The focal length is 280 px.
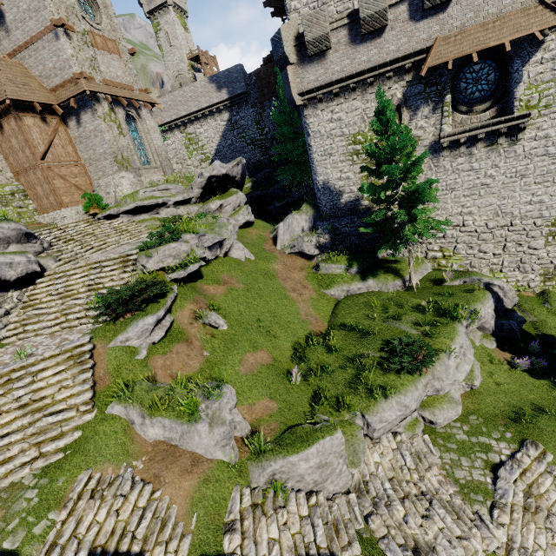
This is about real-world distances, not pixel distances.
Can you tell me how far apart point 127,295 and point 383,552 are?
11.0 m

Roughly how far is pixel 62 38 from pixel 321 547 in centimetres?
2831

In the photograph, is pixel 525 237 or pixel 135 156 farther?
pixel 135 156

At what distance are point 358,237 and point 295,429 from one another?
45.8ft

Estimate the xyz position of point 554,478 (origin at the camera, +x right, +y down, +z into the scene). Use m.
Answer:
(9.61, 6.96, 9.66)

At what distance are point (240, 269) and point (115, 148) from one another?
13070 mm

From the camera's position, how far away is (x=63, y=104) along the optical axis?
19188 mm

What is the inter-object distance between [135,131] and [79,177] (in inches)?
221

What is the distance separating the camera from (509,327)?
46.8 ft

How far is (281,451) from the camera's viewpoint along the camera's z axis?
857cm

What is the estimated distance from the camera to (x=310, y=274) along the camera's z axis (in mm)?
19344

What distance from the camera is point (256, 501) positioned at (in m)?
7.63

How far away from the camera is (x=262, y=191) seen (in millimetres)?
30594

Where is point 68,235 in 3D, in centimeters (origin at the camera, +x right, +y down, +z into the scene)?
(-1236, -248, 1638)

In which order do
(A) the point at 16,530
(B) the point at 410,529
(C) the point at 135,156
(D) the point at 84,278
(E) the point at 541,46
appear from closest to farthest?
(A) the point at 16,530, (B) the point at 410,529, (D) the point at 84,278, (E) the point at 541,46, (C) the point at 135,156

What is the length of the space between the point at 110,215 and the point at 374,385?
1910 centimetres

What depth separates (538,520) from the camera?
8.78m

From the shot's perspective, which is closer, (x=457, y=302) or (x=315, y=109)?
(x=457, y=302)

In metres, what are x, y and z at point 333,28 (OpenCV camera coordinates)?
(3.07, -13.90, 15.47)

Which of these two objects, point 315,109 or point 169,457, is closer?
point 169,457

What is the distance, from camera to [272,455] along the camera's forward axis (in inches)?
332

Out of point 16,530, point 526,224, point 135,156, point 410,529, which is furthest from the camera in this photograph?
point 135,156

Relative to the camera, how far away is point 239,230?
23.6 m
